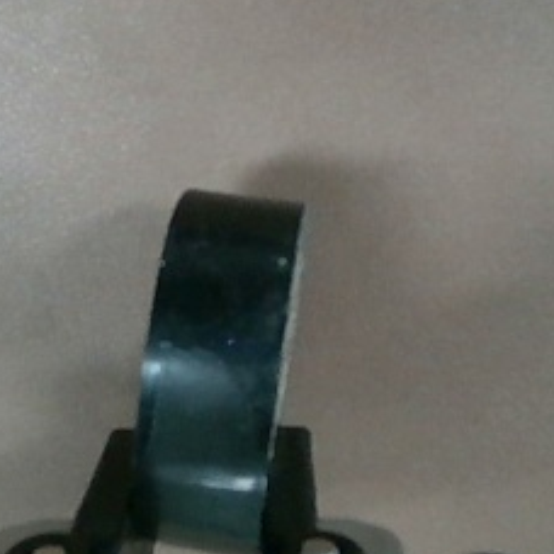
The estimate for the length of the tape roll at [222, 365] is 5.0 centimetres.
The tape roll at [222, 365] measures 2.0 centimetres across.
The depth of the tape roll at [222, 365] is 12.8 centimetres.
